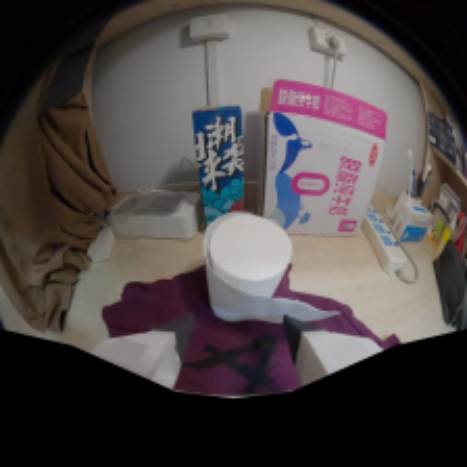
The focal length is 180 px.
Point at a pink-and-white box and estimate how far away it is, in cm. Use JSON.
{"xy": [322, 171], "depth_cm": 25.7}
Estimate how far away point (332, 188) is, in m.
0.27
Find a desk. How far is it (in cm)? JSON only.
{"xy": [334, 276], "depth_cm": 26.9}
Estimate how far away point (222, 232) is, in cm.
17.5
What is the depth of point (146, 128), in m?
0.37
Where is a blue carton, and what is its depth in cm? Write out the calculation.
Position in the image: (219, 165)
Opposite edges: (198, 166), (242, 163)
Span in pixels = √((242 - 198)² + (166 - 163)²) = 44 px
True span ≈ 6.6 cm
Depth = focal length · true span / span in pixels = 180 · 6.6 / 44 = 27.0 cm
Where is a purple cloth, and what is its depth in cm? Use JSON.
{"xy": [234, 349], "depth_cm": 18.4}
